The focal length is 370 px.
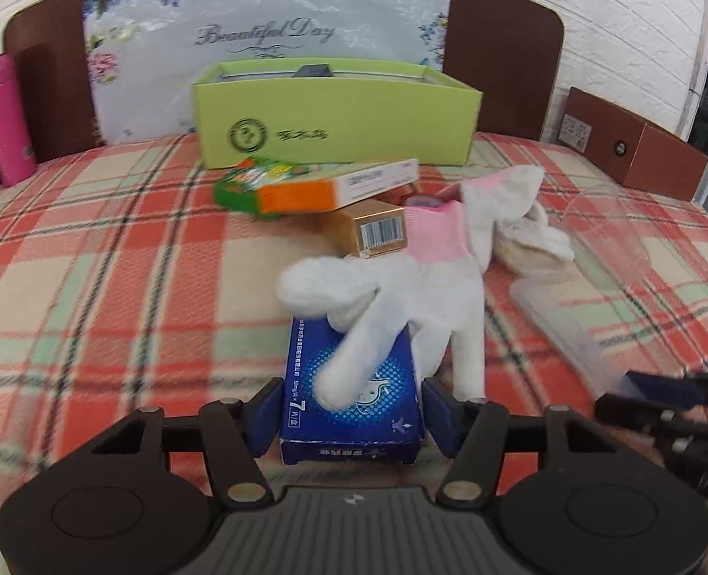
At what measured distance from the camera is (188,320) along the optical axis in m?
0.193

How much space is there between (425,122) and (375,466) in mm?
313

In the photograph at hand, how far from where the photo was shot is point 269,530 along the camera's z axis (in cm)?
4.9

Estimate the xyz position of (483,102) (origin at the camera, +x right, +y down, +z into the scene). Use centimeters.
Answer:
(19.6, -28.4, 48.2)

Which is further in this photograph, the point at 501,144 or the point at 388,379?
the point at 501,144

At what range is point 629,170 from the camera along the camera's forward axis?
413mm

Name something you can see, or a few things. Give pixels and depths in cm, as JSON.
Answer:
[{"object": "plaid tablecloth", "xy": [112, 284], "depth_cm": 20.7}, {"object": "flat blue cardboard packet", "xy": [351, 397], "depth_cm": 12.3}]

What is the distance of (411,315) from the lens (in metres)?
0.158

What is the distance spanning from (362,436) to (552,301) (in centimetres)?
18.4

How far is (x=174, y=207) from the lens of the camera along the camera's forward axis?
0.277 meters

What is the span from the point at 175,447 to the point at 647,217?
0.563 m

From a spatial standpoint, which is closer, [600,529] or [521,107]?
[600,529]

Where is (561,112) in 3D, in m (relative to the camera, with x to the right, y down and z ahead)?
(0.373, -0.318, 0.529)

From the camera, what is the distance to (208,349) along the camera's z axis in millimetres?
180

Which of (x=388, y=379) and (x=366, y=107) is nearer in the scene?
(x=388, y=379)

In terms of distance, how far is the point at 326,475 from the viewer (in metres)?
0.136

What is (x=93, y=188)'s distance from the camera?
298 mm

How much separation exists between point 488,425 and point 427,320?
0.076 meters
